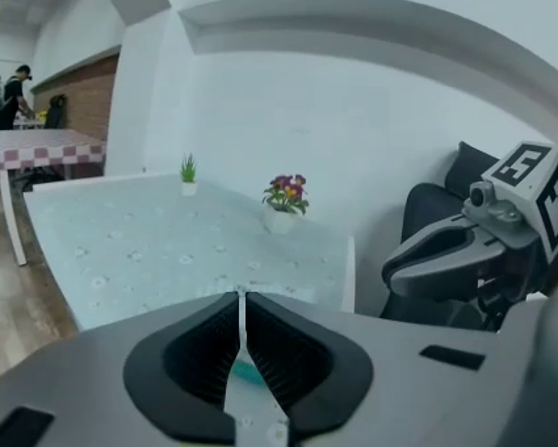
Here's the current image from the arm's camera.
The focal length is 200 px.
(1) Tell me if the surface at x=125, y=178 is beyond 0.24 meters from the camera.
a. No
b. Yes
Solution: b
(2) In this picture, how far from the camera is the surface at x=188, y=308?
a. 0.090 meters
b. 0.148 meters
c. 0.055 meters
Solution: a
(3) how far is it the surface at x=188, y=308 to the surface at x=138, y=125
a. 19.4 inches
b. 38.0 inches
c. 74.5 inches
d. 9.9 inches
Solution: b
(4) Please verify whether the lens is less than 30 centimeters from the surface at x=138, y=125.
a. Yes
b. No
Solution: b
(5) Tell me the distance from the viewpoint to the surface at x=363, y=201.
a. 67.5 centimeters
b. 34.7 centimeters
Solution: a
